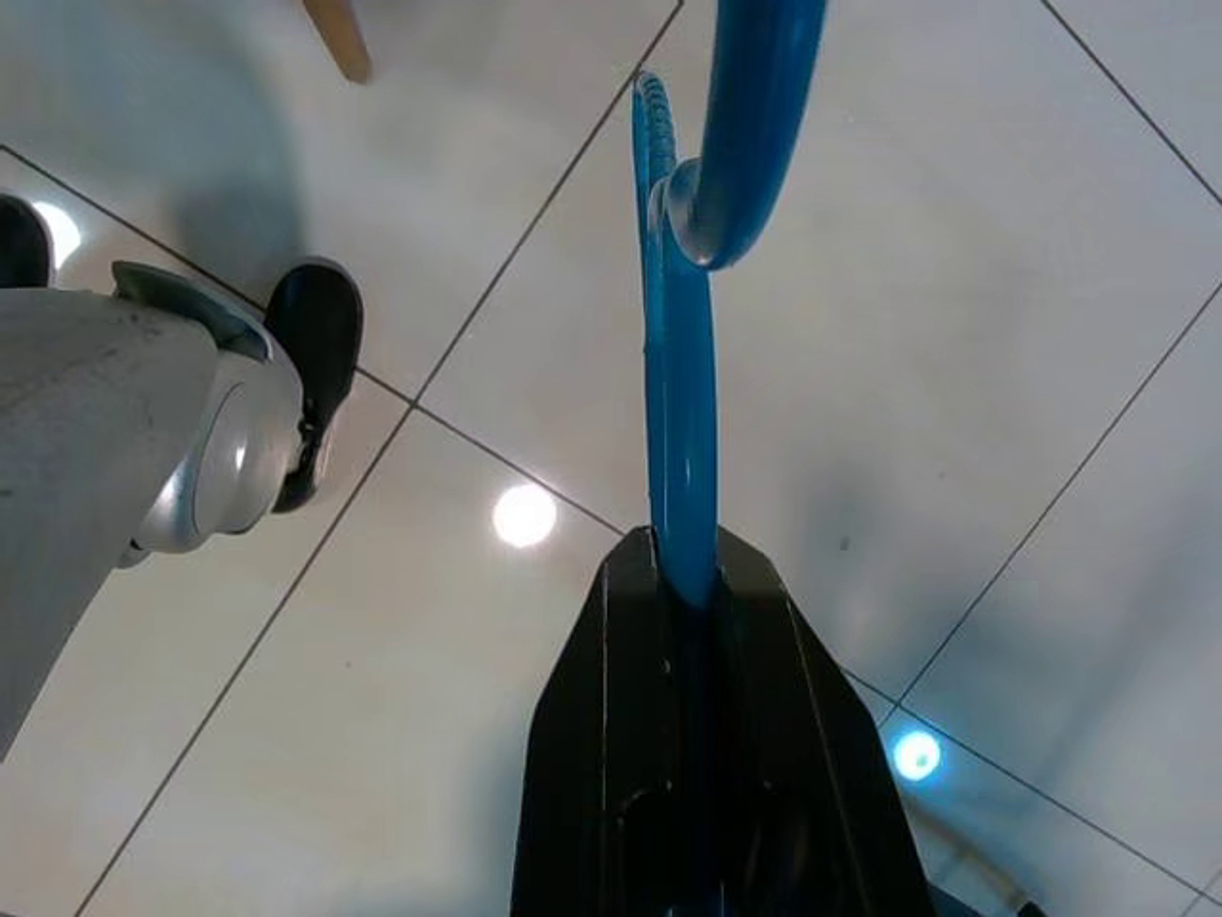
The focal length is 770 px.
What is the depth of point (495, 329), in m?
0.624
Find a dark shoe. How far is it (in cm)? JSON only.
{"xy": [316, 314], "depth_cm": 57.3}
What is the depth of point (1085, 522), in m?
0.789
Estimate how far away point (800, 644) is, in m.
0.076
